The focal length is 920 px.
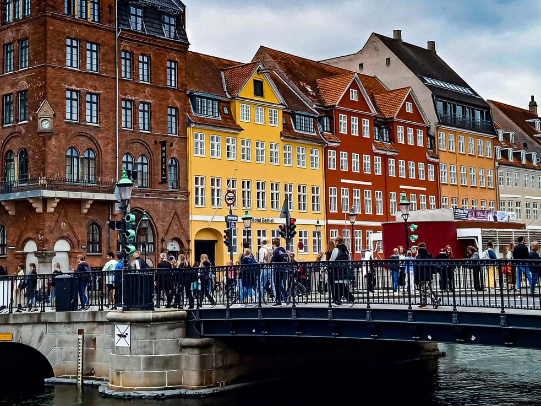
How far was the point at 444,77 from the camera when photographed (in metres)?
76.0

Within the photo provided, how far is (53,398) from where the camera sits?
25832 mm

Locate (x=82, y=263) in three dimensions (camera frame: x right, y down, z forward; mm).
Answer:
(-6270, 2010, 30837)

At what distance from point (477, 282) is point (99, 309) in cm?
1239

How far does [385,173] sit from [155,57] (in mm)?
22202

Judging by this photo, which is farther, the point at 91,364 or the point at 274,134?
the point at 274,134

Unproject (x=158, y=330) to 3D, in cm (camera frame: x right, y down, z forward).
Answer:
(-304, 345, 2525)

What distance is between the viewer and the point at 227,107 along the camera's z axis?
53.4 m

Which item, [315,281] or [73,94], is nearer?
[315,281]

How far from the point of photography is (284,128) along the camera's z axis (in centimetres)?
5679

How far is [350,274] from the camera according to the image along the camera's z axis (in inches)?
891

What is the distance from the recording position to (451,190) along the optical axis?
233ft

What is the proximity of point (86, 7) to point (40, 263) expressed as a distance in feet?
42.5

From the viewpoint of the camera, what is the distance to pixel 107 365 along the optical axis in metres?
27.1

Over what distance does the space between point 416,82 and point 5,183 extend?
3708 centimetres

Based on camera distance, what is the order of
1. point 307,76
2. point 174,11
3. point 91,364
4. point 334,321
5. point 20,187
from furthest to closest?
point 307,76 → point 174,11 → point 20,187 → point 91,364 → point 334,321

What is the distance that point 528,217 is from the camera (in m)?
79.2

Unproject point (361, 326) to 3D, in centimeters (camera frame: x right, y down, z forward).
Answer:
(212, 289, 2193)

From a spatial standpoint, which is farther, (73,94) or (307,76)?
(307,76)

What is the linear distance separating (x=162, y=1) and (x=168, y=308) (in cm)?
2873

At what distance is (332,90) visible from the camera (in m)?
62.0

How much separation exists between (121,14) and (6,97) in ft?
24.3

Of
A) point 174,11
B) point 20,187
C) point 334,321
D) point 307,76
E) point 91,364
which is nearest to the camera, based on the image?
point 334,321
